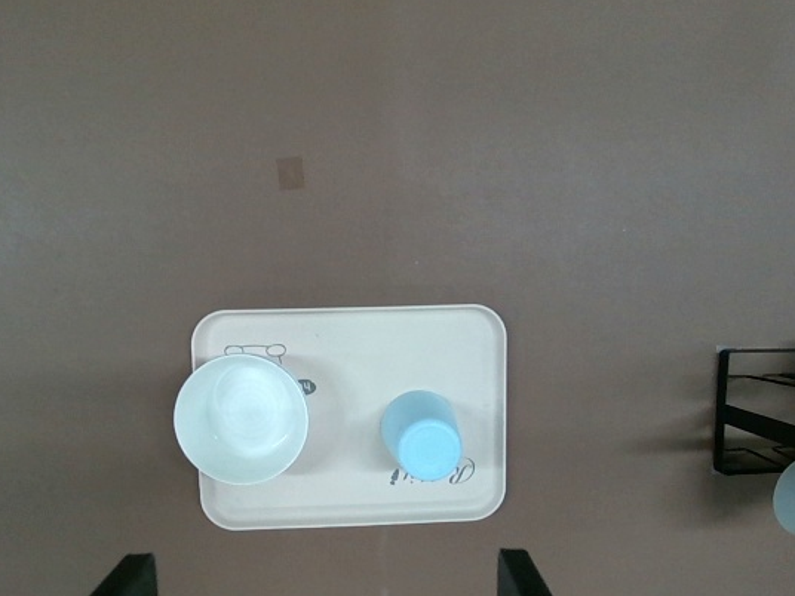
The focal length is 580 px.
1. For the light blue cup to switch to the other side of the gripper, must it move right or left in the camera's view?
left
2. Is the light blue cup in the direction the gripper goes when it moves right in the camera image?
yes
